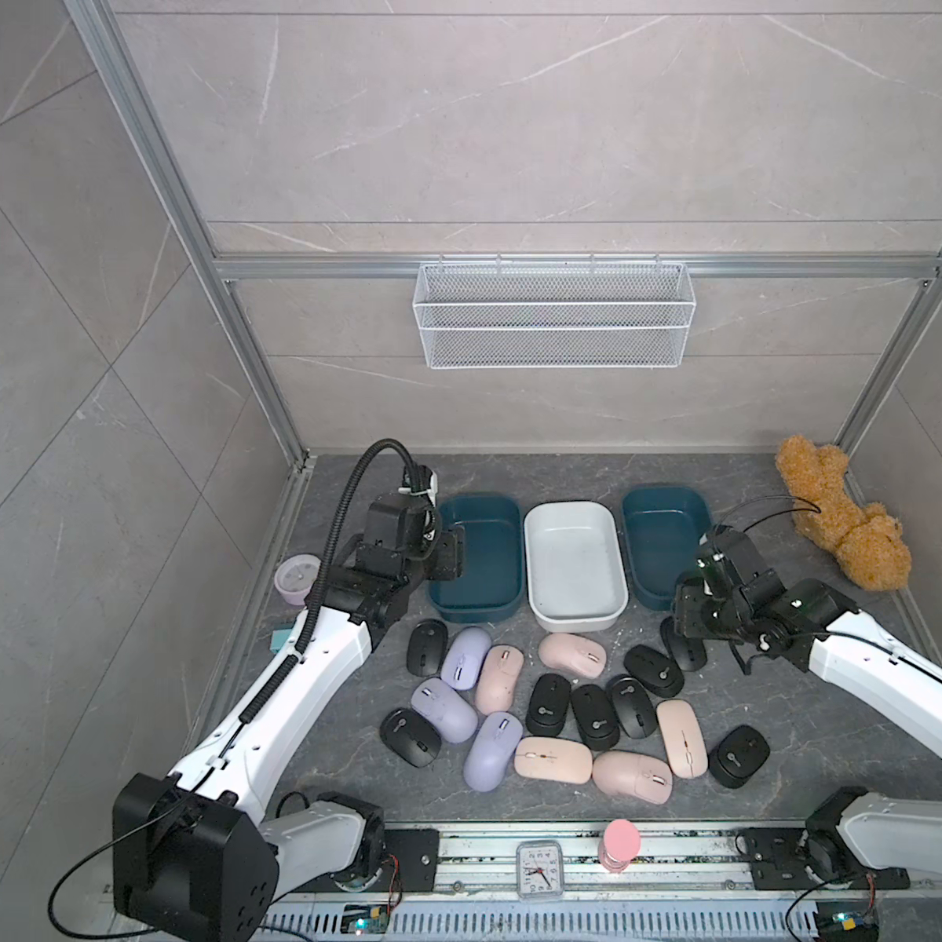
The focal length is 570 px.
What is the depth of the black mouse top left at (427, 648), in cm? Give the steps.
Edges: (427, 618), (427, 677)
Real span ~ 9.3 cm
Apparent span = 677 - 618 = 59 px
Distance = focal length * real span / apparent span = 570 * 9.3 / 59 = 89.8 cm
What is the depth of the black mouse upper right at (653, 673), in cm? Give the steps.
Edges: (624, 657), (682, 689)
Real span ~ 10.0 cm
Apparent span = sqrt((682 - 624)**2 + (689 - 657)**2) = 66 px
Distance = focal length * real span / apparent span = 570 * 10.0 / 66 = 86.4 cm
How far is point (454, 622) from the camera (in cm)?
97.2
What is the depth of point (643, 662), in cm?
91.1
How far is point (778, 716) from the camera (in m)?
0.88
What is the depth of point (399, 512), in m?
0.59
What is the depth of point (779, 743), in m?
0.85
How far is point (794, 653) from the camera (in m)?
0.56
